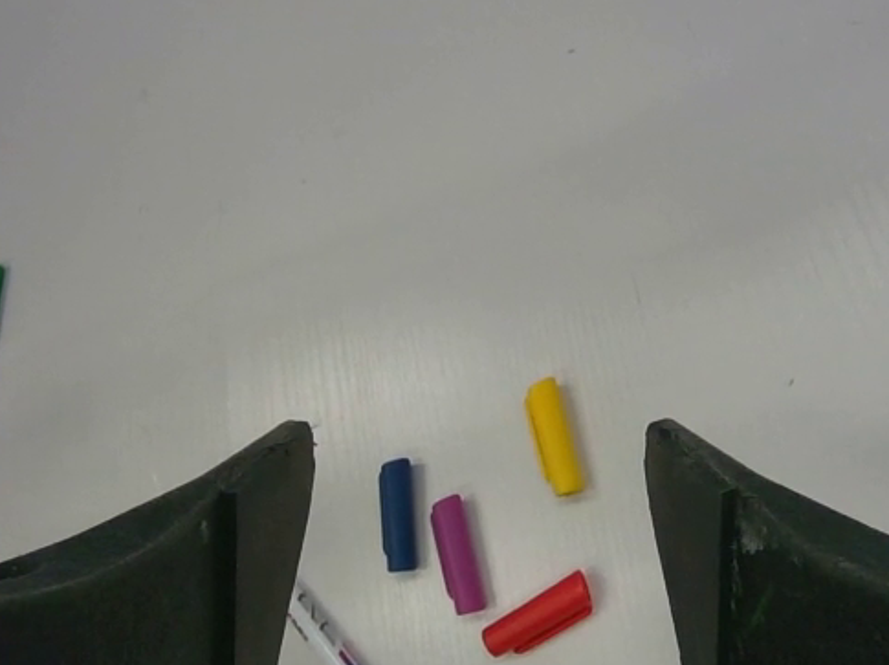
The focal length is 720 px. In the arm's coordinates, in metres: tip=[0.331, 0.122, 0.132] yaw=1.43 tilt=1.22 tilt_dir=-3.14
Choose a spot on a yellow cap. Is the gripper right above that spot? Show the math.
Yellow cap: pixel (554, 436)
Where the gripper would land: (600, 496)
Offset right in the image ≈ -0.014 m
Offset up in the image ≈ 0.020 m
Image right, in the arm's axes = (cos(yaw), sin(yaw)) = (cos(1.43), sin(1.43)) = (0.140, 0.990)
Image up, in the arm's axes = (-sin(yaw), cos(yaw)) = (-0.990, 0.140)
Move = offset right × image right + offset up × image up = -0.014 × (0.140, 0.990) + 0.020 × (-0.990, 0.140) = (-0.022, -0.011) m
New position = tip + move = (0.331, 0.122) + (-0.022, -0.011) = (0.309, 0.111) m
Distance to move = √((-0.022)² + (-0.011)²) = 0.025 m
Lined up (within 0.02 m)? 0.025 ≥ 0.02, so no
